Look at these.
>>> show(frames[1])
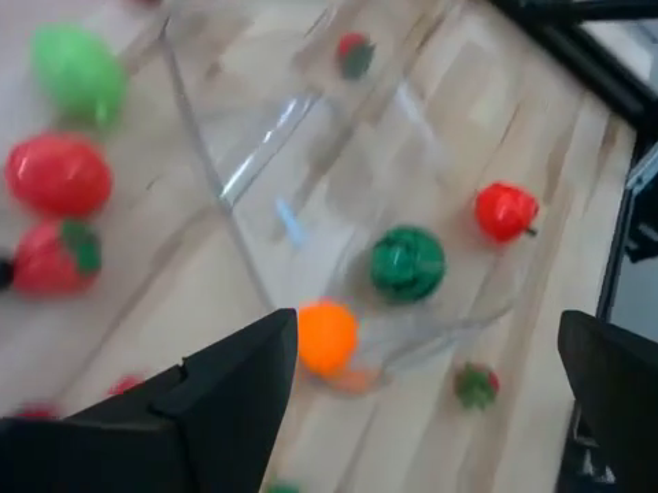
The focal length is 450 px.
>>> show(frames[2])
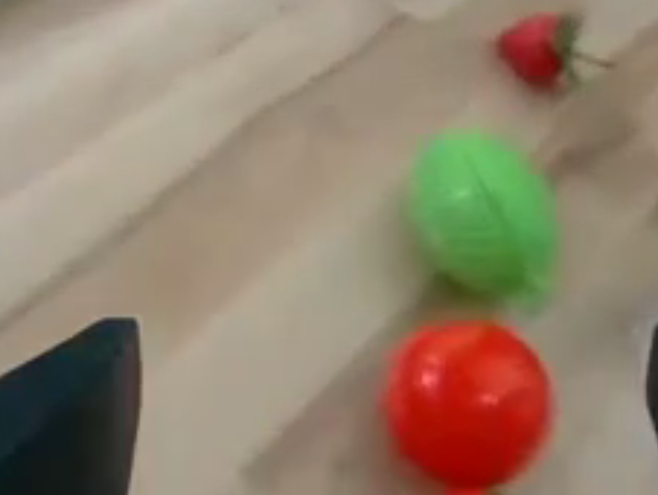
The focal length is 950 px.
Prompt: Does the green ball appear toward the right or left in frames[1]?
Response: left

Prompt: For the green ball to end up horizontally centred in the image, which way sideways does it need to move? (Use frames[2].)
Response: left

